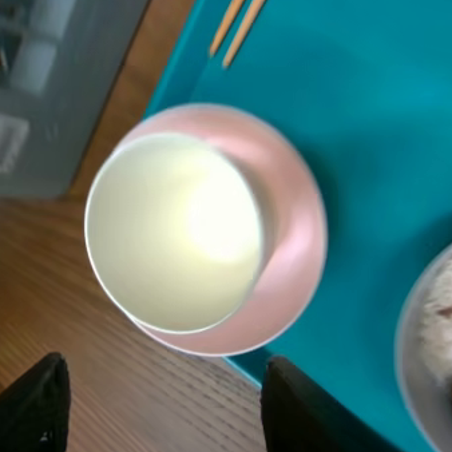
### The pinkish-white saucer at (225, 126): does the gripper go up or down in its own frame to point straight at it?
Up.

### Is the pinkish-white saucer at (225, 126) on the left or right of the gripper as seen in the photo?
Right.

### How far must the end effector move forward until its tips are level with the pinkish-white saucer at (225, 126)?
5.0 inches.

